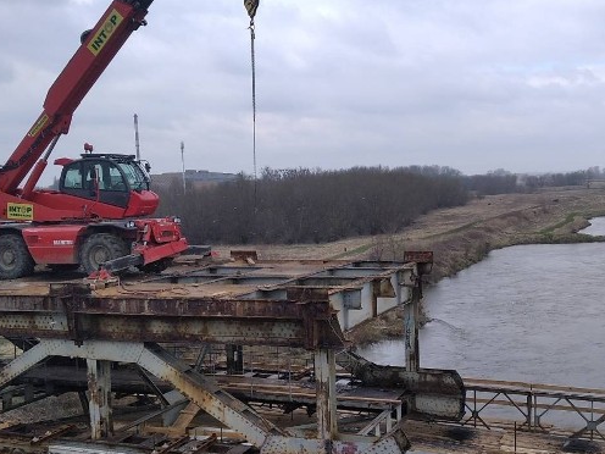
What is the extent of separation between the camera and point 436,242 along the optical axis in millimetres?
57903

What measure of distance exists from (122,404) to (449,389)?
790 cm

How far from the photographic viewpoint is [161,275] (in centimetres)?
1480

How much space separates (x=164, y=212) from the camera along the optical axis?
73062 mm

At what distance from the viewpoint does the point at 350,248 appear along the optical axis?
56774 millimetres

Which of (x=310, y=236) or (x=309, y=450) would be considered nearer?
(x=309, y=450)

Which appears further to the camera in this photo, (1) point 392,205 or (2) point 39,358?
(1) point 392,205

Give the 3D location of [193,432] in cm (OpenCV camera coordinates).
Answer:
(-179, 340, 1290)

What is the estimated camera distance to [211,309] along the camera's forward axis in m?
10.9

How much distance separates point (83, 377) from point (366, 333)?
18454mm

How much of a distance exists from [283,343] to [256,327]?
0.45 meters

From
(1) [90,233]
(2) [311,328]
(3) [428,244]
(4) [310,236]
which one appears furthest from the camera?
(4) [310,236]

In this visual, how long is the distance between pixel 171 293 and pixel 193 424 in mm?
2880

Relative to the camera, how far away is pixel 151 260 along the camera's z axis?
15450mm

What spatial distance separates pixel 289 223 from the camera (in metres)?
68.6

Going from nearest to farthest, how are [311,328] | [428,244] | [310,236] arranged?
[311,328] < [428,244] < [310,236]

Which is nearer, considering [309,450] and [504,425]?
[309,450]

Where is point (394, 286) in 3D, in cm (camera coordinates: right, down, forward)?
(152, 98, 1270)

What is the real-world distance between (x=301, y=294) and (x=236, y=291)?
2.45 meters

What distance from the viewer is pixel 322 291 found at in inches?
405

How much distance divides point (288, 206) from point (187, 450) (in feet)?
198

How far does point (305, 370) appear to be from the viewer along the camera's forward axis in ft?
51.0

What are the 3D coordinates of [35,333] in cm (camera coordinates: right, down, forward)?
(-412, 167, 1246)
